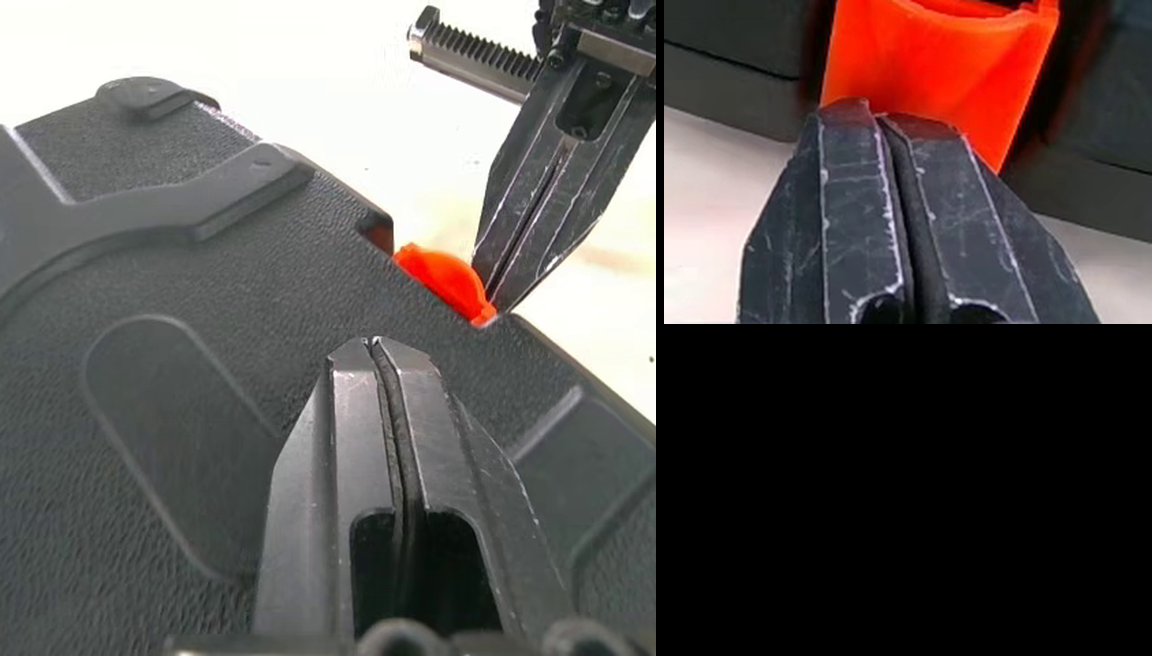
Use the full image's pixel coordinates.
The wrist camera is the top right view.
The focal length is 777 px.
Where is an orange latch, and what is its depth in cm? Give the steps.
Position in the image: (944, 57)
Edge pixels: (835, 4), (1035, 81)
Span in the image = sqrt((1035 - 835)^2 + (81 - 4)^2) = 214 px
Actual span ≈ 2.6 cm
Distance = focal length * actual span / span in the image = 777 * 2.6 / 214 = 9.4 cm
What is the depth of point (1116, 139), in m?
0.104
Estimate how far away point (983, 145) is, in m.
0.101
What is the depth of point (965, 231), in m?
0.067
